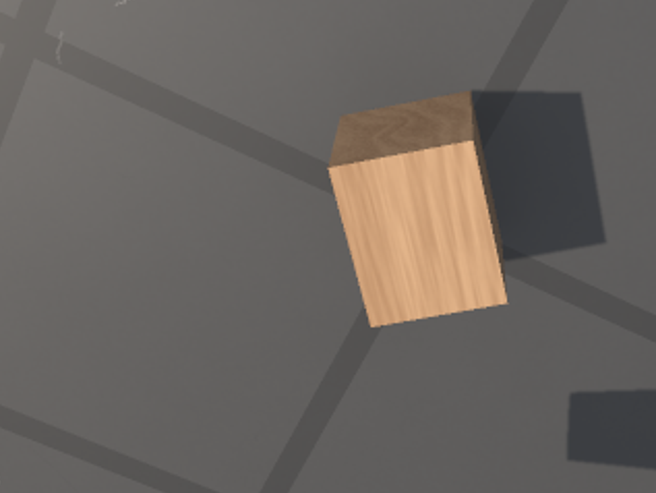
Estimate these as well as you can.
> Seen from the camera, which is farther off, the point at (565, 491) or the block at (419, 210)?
The point at (565, 491)
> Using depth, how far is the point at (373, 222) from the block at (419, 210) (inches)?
0.2 inches
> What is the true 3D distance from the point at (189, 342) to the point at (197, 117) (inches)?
1.4 inches
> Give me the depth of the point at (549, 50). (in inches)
5.6 inches
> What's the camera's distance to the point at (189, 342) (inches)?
6.6 inches
